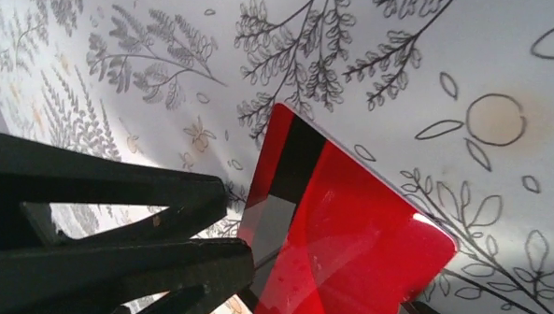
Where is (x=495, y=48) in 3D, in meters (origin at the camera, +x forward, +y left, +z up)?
(0.063, -0.033, 0.017)

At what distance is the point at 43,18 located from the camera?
21.7 cm

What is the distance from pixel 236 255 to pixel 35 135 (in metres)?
0.32

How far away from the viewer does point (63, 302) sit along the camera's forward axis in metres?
0.08

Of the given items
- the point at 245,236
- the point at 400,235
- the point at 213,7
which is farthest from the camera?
the point at 245,236

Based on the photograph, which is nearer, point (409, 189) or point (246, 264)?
point (409, 189)

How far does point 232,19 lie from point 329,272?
7.3 cm

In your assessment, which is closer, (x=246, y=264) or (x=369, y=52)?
(x=369, y=52)

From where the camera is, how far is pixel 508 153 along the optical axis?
67 mm

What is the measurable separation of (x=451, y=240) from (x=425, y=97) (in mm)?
29

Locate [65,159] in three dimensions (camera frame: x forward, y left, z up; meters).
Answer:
(0.115, 0.062, -0.001)

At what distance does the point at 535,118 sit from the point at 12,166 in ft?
0.39

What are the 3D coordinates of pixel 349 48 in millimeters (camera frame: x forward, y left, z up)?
(83, -14, 22)

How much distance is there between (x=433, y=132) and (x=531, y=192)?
19 millimetres

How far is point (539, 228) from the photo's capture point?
0.220ft

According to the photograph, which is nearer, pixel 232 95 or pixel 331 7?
pixel 331 7

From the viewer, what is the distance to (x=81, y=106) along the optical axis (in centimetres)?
22.2

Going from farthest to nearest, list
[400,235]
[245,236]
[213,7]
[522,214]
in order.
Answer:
[245,236], [213,7], [400,235], [522,214]

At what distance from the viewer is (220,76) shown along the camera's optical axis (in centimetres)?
11.7

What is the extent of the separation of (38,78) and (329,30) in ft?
0.85

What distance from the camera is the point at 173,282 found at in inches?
3.94

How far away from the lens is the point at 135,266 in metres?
0.09

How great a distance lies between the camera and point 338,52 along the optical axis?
8.5cm
